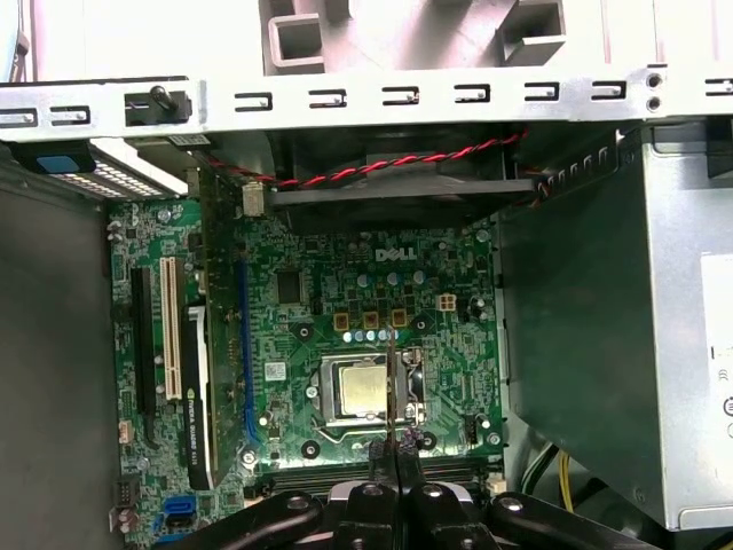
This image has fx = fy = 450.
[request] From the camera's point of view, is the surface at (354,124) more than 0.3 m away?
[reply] No
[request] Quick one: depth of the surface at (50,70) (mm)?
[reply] That's 298 mm.
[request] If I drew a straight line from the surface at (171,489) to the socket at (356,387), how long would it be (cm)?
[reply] roughly 13.3 cm
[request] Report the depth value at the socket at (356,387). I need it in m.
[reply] Somewhere near 0.285 m.
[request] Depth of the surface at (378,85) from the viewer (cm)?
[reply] 13.6 cm.
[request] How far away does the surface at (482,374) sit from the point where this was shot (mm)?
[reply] Somewhere near 295 mm.
